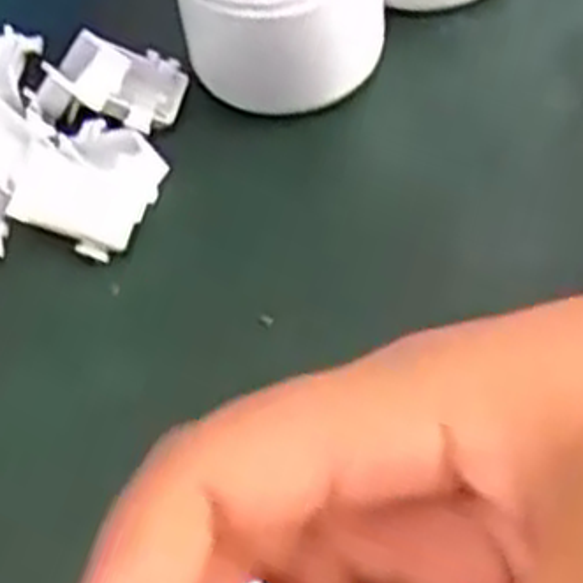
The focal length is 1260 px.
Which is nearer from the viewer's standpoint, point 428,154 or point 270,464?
point 270,464

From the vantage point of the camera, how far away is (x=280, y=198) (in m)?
0.36

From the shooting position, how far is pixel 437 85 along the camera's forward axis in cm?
37.2

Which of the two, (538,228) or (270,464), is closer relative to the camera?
(270,464)

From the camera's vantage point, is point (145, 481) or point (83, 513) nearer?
point (145, 481)

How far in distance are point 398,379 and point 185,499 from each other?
4.0cm

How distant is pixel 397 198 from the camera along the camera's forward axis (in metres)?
0.37

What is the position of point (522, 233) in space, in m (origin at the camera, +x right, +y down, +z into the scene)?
(0.065, -0.017, 0.362)

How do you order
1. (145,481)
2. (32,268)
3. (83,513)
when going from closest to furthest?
(145,481)
(83,513)
(32,268)

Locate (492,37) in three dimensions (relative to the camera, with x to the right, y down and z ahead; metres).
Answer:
(0.060, -0.076, 0.382)

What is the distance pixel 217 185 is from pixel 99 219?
0.125 feet

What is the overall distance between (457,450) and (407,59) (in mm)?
193

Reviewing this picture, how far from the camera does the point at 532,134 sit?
1.188ft

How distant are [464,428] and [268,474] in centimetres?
3.2

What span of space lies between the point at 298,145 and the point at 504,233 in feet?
0.21

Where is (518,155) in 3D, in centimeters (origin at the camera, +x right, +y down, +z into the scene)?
(6.4, -3.8, 36.2)

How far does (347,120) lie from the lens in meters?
0.37

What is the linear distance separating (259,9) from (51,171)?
0.07 m

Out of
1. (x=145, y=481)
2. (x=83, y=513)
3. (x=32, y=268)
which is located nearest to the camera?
(x=145, y=481)

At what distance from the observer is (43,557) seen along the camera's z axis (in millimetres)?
307

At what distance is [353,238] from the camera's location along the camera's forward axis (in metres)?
0.36

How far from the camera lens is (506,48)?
1.248 ft

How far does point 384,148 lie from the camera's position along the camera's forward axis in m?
0.37
